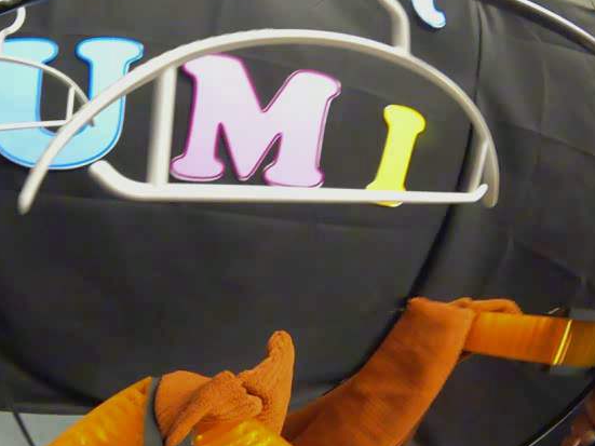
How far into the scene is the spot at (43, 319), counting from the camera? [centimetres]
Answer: I'd say 63.6 cm.
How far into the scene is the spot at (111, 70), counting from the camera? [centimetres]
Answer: I'd say 53.0 cm.
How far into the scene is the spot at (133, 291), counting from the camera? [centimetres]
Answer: I'd say 71.5 cm.
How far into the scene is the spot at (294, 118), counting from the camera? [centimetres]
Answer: I'd say 72.6 cm.
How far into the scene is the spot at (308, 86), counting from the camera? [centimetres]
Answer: I'd say 71.5 cm.
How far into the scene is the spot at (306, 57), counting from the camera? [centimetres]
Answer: I'd say 69.6 cm.
